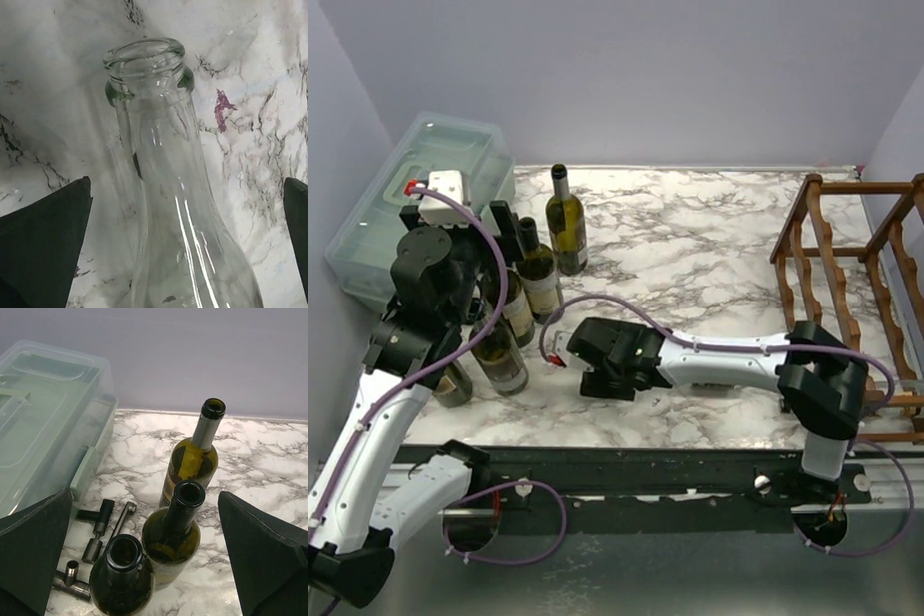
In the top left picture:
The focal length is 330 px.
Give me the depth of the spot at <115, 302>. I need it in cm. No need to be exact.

Roughly 24 centimetres from the viewpoint.

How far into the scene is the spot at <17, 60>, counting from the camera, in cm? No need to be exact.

About 14 centimetres.

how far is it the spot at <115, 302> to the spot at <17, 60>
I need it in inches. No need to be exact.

approx 7 inches

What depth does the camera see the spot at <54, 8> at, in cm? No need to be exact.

Depth: 13 centimetres.

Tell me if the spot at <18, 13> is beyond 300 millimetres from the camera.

No

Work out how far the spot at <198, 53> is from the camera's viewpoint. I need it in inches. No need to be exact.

The camera is 7 inches from the spot at <198, 53>.

